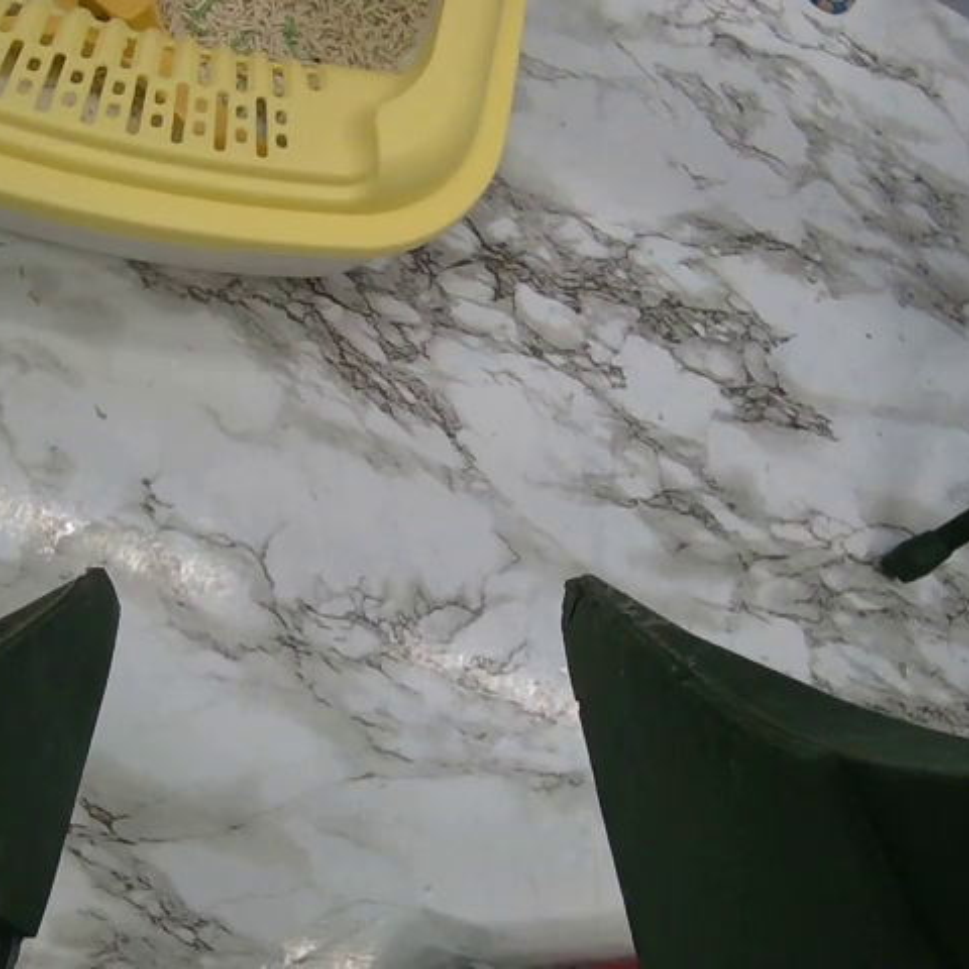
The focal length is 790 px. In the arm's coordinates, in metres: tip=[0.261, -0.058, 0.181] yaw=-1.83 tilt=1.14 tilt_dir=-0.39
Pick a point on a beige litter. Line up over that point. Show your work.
Beige litter: pixel (372, 35)
Going straight down, the gripper lands at: (240, 644)
Error right in the picture ~ 0.049 m
Error up in the picture ~ 0.283 m
Picture right, in the arm's axes = (cos(yaw), sin(yaw)) = (cos(-1.83), sin(-1.83)) = (-0.256, -0.967)
Picture up, in the arm's axes = (-sin(yaw), cos(yaw)) = (0.967, -0.256)
Move = error right * picture right + error up * picture up = 0.049 * (-0.256, -0.967) + 0.283 * (0.967, -0.256) = (0.261, -0.120) m
Goal = tip + move = (0.261, -0.058) + (0.261, -0.120) = (0.522, -0.178) m
Length of the move = sqrt(0.261**2 + (-0.120)**2) = 0.287 m
Lined up to begin with (within 0.02 m)? 0.287 >= 0.02, so no
